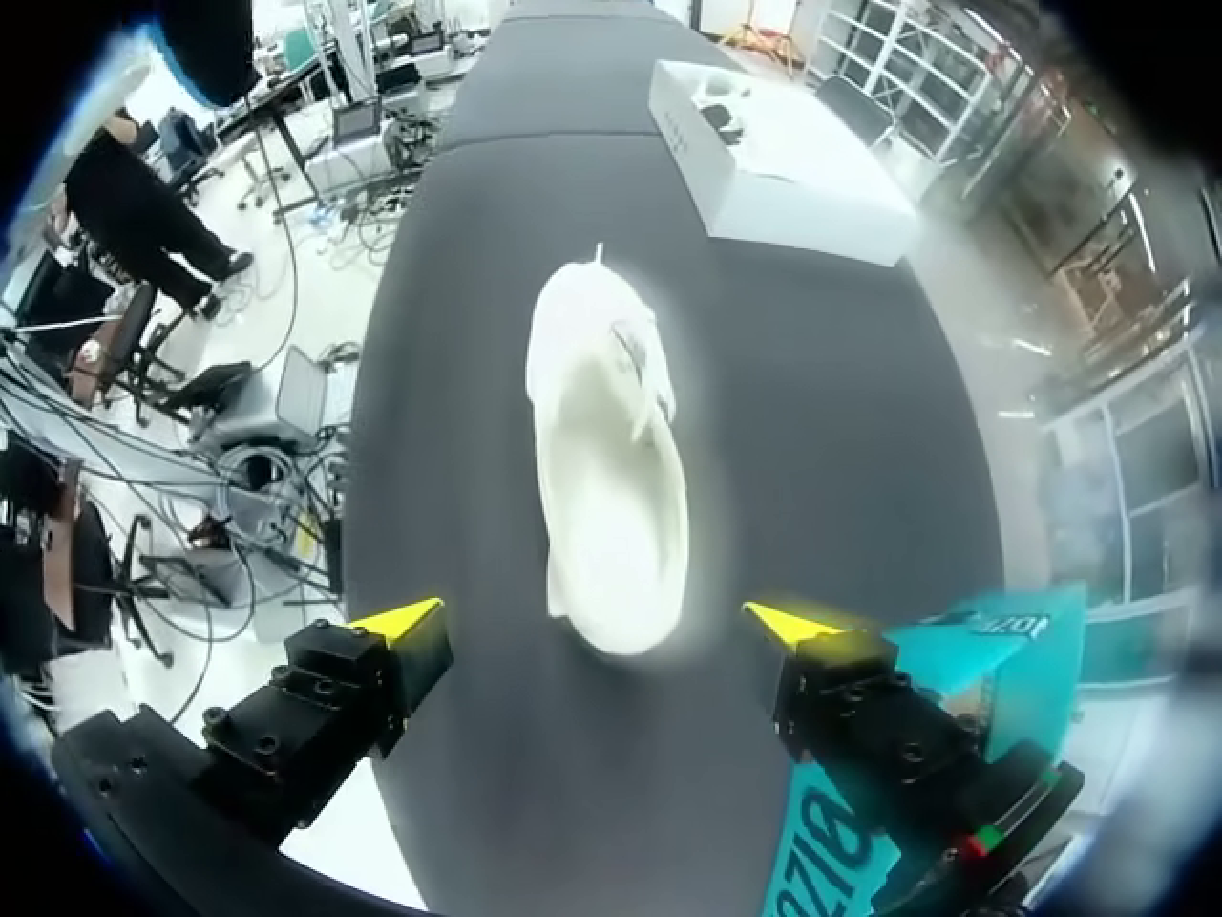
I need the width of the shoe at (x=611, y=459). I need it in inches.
2.9in.
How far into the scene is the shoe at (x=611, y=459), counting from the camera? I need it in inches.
8.7in.
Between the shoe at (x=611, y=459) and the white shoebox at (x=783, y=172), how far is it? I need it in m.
0.346m.
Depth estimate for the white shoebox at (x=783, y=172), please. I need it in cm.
29.3cm.
